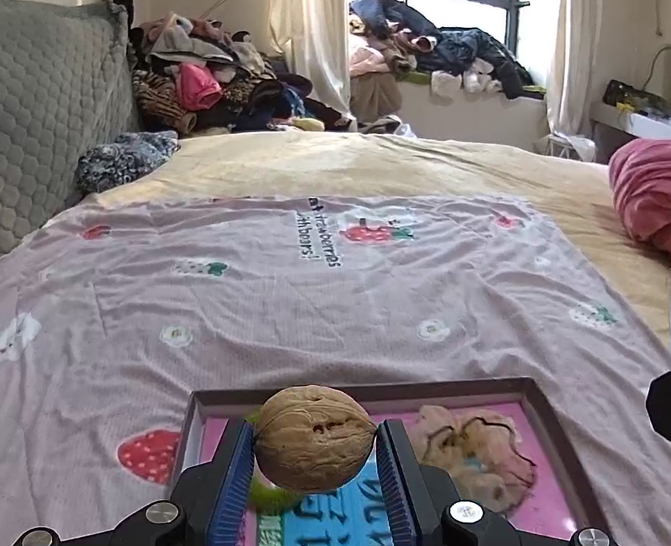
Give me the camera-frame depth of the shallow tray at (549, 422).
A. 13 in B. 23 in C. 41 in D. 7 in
A
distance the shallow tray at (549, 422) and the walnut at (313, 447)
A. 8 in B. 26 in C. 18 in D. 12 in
D
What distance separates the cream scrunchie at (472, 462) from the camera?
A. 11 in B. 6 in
A
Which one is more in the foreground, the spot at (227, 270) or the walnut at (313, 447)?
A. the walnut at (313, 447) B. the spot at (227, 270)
A
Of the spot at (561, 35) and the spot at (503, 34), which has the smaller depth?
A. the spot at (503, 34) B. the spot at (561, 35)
B
